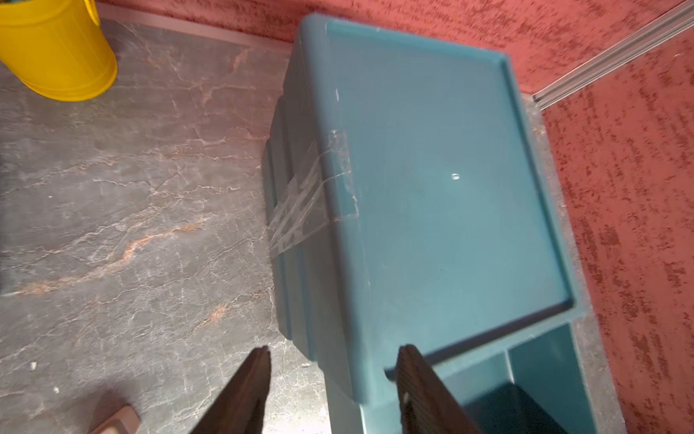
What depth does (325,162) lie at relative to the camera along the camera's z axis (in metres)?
0.14

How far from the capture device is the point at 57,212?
25.7 cm

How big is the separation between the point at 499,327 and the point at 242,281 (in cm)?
26.5

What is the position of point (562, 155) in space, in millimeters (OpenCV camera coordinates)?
(531, -144, 676)

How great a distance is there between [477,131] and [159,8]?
436 millimetres

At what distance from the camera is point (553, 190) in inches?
23.97

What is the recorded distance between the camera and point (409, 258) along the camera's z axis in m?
0.15

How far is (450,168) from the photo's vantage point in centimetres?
18.1

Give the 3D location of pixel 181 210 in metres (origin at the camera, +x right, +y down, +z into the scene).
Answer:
(-0.197, -0.007, 0.303)

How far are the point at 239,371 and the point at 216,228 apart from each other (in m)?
0.27

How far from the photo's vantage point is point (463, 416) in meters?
0.07

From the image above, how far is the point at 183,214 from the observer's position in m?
0.30

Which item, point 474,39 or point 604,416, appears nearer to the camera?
point 474,39

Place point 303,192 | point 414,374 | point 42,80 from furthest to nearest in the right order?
1. point 42,80
2. point 303,192
3. point 414,374

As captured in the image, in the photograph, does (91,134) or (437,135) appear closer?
(437,135)

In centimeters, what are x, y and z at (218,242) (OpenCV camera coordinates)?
(-15.6, 2.8, 31.4)

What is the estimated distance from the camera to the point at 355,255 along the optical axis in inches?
5.47

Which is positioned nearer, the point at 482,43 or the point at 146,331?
the point at 146,331

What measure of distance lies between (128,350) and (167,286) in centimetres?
6.5

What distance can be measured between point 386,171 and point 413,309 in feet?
0.24

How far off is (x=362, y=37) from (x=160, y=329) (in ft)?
1.06

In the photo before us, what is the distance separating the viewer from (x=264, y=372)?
88 mm

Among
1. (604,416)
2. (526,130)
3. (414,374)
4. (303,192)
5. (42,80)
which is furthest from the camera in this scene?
(604,416)
